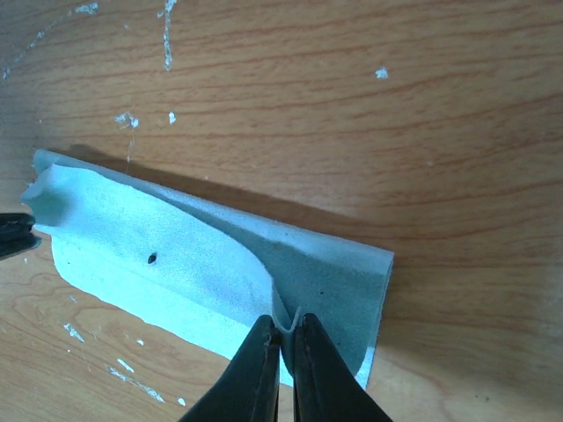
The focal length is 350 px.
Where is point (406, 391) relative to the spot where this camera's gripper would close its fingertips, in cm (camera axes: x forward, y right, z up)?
(0.2, 3.4, -1.9)

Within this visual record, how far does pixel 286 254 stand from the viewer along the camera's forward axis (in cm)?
9.2

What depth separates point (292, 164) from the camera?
95 millimetres

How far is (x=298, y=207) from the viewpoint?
9.7cm

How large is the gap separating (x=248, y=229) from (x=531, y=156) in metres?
0.068

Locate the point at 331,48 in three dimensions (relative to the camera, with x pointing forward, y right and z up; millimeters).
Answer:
(83, 12, 39)

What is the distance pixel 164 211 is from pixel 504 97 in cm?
9.3

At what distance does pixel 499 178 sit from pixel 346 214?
3.6 cm

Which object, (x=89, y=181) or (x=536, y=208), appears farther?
(x=89, y=181)

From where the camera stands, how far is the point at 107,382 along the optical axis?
0.162 meters

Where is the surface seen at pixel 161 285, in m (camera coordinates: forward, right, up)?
(0.111, -0.039, -0.025)

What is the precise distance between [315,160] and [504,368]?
7.1 centimetres

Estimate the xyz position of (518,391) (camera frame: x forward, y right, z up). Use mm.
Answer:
(85, 59, -45)

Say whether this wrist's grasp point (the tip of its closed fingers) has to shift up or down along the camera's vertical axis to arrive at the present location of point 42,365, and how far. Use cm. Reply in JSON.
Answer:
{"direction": "down", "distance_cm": 5.2}

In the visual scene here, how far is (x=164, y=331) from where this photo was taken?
0.136 meters

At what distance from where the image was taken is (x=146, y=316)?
0.135m

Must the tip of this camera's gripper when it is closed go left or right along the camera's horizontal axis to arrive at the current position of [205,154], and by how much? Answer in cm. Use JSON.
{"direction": "left", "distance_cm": 2.5}

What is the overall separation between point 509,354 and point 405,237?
0.038m

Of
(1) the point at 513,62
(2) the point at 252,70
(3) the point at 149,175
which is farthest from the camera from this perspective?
(3) the point at 149,175

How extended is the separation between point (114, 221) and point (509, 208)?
114mm

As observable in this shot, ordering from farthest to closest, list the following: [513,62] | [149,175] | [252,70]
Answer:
[149,175] > [252,70] > [513,62]

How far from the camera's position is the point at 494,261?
0.261 feet

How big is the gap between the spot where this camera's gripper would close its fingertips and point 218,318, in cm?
3.2

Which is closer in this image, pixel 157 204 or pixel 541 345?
pixel 541 345

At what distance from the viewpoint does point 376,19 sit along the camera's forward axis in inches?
3.05

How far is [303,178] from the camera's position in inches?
3.73

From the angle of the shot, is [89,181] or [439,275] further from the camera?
[89,181]
